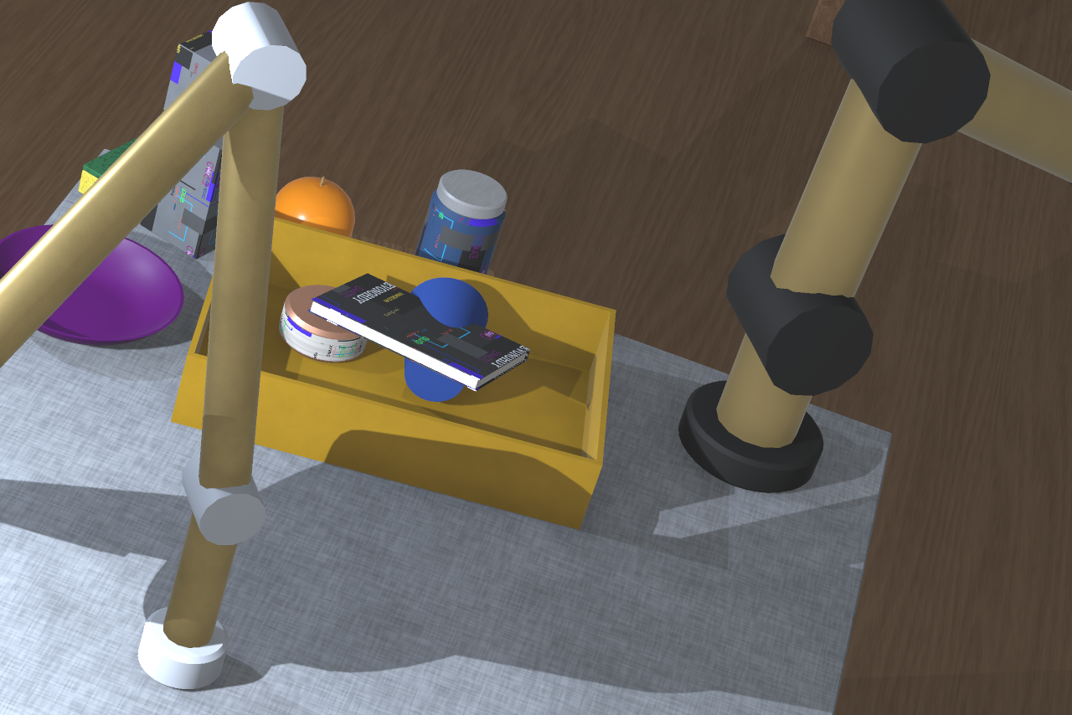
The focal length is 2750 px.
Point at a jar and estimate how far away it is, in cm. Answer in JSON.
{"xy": [463, 221], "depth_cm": 266.0}
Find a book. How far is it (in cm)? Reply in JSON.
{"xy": [419, 331], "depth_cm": 252.8}
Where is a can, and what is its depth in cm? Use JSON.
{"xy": [316, 329], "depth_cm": 257.2}
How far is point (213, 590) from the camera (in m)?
2.141
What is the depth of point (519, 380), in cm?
265.6
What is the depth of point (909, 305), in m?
4.393
